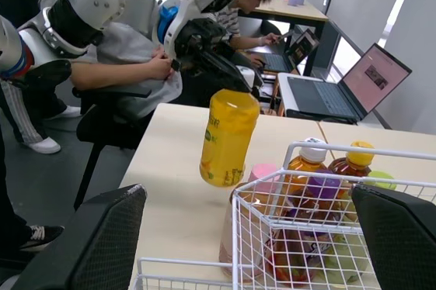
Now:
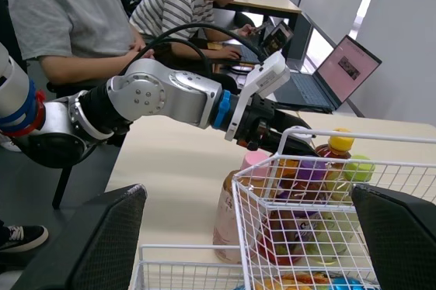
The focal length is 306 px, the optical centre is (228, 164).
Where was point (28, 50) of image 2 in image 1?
hidden
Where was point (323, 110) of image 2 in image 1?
[347, 120]
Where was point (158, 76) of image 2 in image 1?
moved
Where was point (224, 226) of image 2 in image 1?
[230, 242]
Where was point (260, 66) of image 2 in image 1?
moved
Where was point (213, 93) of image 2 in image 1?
moved
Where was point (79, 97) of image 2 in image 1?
moved
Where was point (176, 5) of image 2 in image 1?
hidden
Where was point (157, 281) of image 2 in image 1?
out of view
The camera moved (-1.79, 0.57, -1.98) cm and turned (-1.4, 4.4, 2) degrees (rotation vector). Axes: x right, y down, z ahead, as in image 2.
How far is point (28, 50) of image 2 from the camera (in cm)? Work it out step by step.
Same point in image 1: hidden, so can't triangulate
Estimated depth ≈ 85.4 cm
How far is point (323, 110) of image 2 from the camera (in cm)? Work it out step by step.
Same point in image 1: (347, 120)
Lens distortion: small
With the camera's turn undone = (347, 120) rotated by (1.4, -4.4, -2) degrees = (319, 110)
Disparity in x = 319 − 323 = -4 px, too small to triangulate
Estimated depth ≈ 103.9 cm
